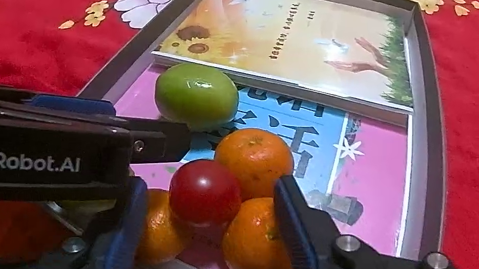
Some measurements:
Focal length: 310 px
If the arm drove the camera straight at either of the red tomato at (204, 193) or the green fruit at (198, 96) at the same speed, which would leave more time to stop before impact? the green fruit
If the gripper ignored the item closer to the image's bottom edge, which of the red tomato at (204, 193) or the green fruit at (198, 96) would it pick? the green fruit
